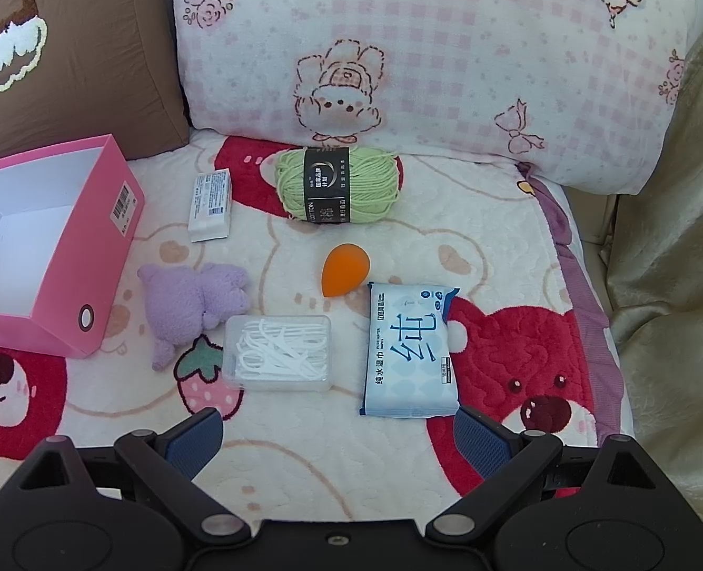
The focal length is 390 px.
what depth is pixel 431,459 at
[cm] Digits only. 28.8
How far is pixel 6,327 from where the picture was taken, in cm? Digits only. 25.1
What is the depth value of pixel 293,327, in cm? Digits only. 32.1
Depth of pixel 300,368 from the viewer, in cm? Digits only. 30.7
